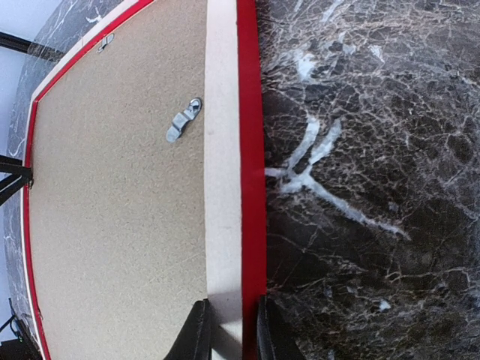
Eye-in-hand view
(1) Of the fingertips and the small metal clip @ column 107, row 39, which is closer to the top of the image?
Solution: the small metal clip @ column 107, row 39
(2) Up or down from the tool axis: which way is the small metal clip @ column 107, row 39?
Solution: up
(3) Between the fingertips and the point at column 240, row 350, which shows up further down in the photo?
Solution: the point at column 240, row 350
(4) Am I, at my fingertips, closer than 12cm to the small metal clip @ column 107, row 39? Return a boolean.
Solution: false
